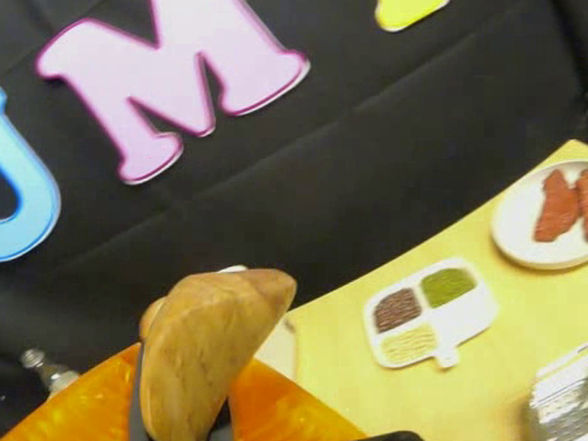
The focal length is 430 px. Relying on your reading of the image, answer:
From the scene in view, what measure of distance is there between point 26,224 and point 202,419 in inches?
29.68

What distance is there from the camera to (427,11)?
26.05 inches

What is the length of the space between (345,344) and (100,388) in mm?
538

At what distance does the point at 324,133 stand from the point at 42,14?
1.809 feet

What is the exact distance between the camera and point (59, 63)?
22.47 inches

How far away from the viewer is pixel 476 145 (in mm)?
780

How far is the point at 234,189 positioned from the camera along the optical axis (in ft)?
2.354

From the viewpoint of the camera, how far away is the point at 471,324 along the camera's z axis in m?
0.485

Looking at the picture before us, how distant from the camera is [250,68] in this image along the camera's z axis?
642mm

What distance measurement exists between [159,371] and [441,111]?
768 millimetres

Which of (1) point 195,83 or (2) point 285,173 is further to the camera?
(2) point 285,173

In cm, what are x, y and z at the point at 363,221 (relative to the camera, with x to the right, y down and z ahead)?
(13.3, 0.6, 78.9)

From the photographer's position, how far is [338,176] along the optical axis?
0.744m

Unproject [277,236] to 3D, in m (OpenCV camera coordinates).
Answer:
(-0.029, 0.032, 0.767)

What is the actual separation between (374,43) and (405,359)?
0.565 m

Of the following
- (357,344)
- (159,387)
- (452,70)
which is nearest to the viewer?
(159,387)

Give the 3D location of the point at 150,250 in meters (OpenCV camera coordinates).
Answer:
(-0.260, 0.067, 0.735)

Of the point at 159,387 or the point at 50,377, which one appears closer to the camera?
the point at 159,387

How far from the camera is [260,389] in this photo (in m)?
0.111

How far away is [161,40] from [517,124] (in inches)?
29.11

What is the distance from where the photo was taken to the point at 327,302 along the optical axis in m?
0.703

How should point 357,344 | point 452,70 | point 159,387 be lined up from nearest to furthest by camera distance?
point 159,387, point 357,344, point 452,70

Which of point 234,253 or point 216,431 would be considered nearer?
point 216,431
